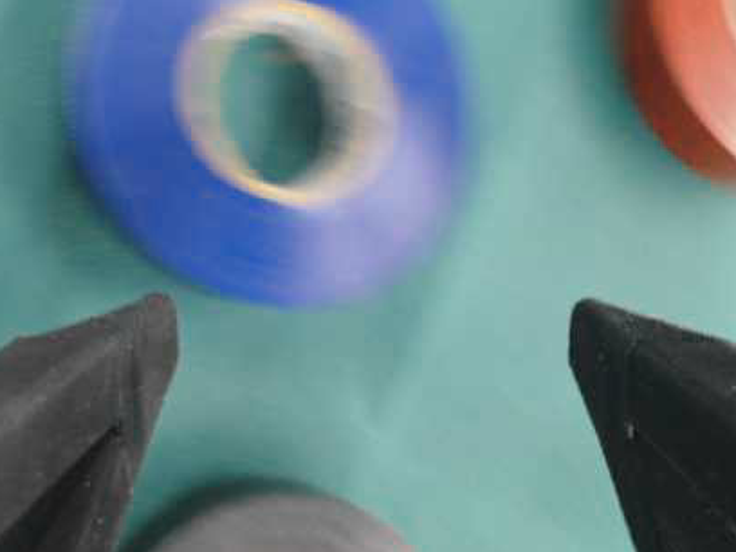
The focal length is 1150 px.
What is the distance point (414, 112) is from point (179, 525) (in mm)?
89

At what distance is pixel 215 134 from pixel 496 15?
69 millimetres

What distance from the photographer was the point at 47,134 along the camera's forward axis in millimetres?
208

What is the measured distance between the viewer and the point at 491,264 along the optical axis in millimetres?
246

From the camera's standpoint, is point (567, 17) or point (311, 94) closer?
point (311, 94)

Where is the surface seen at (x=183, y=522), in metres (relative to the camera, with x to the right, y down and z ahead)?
(-0.035, 0.047, 0.216)

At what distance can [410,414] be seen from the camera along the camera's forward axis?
238 millimetres

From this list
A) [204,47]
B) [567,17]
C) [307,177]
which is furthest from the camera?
[567,17]

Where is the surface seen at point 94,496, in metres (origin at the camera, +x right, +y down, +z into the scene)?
(-0.035, 0.028, 0.145)

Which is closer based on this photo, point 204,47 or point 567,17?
point 204,47

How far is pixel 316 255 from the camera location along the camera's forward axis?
0.212m

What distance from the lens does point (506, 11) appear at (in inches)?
9.73

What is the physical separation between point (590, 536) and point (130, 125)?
0.137 m

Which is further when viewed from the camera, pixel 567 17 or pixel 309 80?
pixel 567 17

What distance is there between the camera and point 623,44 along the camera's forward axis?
25.9cm

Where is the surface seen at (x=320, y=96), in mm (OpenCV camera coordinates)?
(-10, -36, 229)

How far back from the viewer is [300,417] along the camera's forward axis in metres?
0.228

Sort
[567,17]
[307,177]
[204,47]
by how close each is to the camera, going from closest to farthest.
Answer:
[204,47] → [307,177] → [567,17]

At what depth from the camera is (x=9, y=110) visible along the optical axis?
0.205m

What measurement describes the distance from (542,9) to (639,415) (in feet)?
0.460

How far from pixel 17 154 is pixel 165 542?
2.91 inches

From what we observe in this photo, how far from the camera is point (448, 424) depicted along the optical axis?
24.2cm

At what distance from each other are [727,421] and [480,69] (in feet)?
0.487
